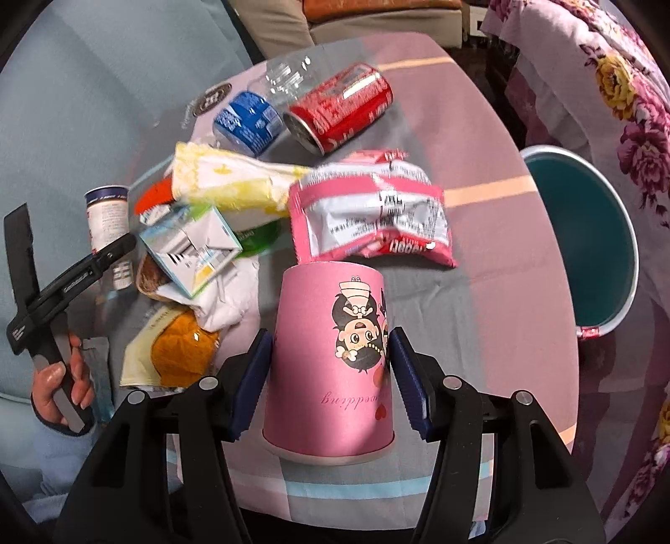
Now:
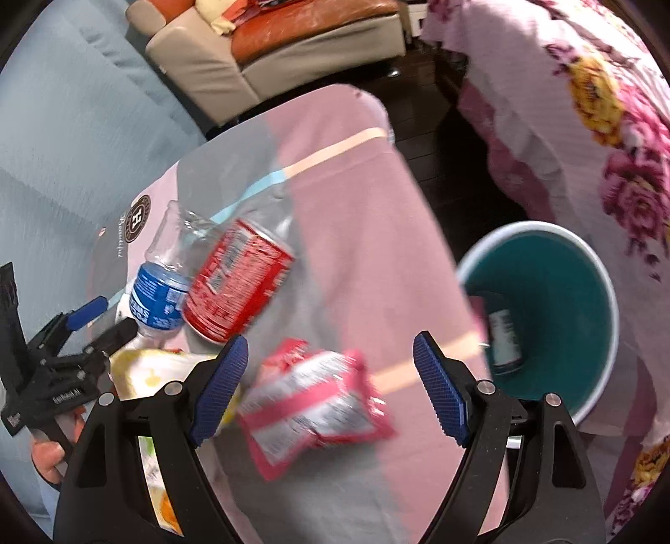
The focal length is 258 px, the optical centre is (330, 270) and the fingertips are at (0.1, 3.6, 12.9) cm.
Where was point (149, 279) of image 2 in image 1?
[249, 96]
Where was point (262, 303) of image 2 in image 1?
[363, 122]
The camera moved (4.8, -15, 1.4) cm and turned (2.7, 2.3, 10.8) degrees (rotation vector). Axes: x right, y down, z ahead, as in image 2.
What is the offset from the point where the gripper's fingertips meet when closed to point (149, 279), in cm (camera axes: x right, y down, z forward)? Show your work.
Same point in image 1: (249, 96)
Lens distortion: too large to triangulate
Depth ≈ 18.9 cm
Right of the camera ≈ -16.3 cm
Down from the camera ≈ 0.9 cm
From the fingertips = (right, down, depth) − fingertips = (-16.3, 0.9, 18.9) − (0.1, 3.6, 12.9) = (-16.4, -2.7, 6.0) cm
Would closing now pinch that exact spot? no
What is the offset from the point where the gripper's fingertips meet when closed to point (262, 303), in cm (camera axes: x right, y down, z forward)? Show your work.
Same point in image 1: (363, 122)
Lens distortion: too large to triangulate
Depth ≈ 19.3 cm
Right of the camera ≈ -5.3 cm
Down from the camera ≈ 2.5 cm
From the fingertips = (right, down, depth) − fingertips = (-5.3, 2.5, 19.3) − (0.1, 3.6, 12.9) = (-5.4, -1.1, 6.4) cm
Would closing now pinch that exact spot? no
